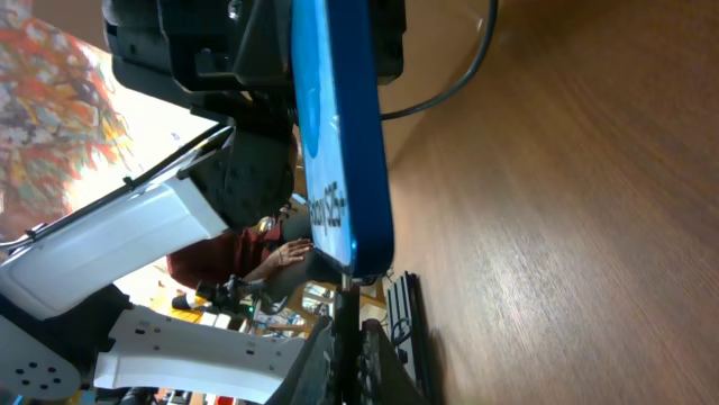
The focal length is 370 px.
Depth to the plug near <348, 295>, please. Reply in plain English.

The distance between the lens and the plug near <348, 295> is 9.1 cm.

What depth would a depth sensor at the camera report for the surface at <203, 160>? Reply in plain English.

Looking through the camera, the surface at <203, 160> is about 24.1 cm away.

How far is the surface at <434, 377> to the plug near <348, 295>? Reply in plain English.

The distance separating the surface at <434, 377> and the plug near <348, 295> is roughly 43.7 cm.

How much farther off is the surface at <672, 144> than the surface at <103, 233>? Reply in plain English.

From the camera, the surface at <672, 144> is more distant than the surface at <103, 233> by 4.9 cm.

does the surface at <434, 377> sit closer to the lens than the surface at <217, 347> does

No.

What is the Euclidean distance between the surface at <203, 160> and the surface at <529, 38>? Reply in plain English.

Taking depth into account, the surface at <203, 160> and the surface at <529, 38> are 51.7 cm apart.

